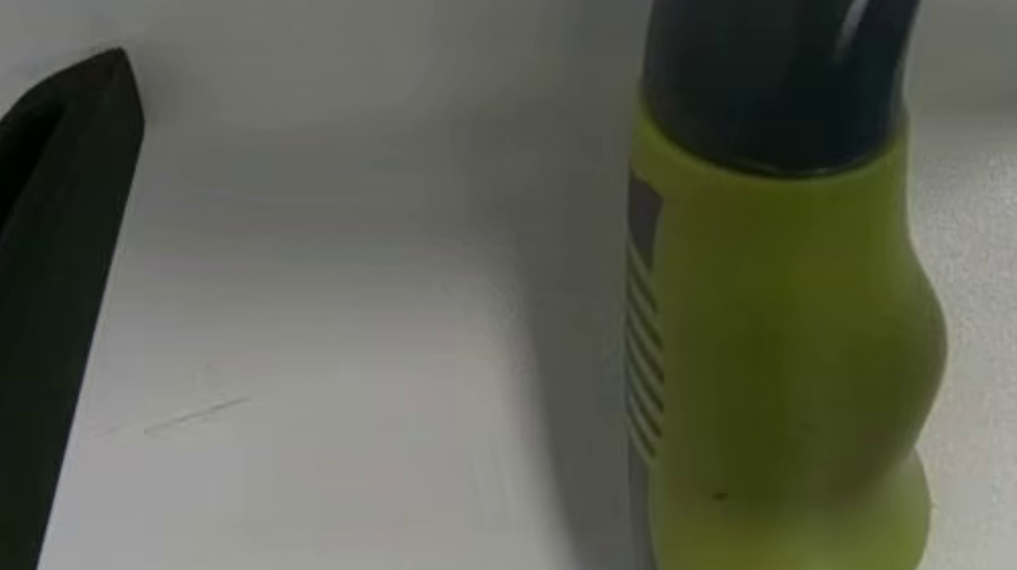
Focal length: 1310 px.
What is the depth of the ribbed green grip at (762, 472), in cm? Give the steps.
Actual size ≈ 2.7 cm
Edge pixels: (642, 472), (924, 472)
Size in pixels = 924 - 642 = 282 px
Depth = focal length × actual size / size in pixels = 1310 × 2.7 / 282 = 12.5 cm
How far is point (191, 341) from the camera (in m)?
0.14
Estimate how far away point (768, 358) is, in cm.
10.9
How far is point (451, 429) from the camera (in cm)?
14.6
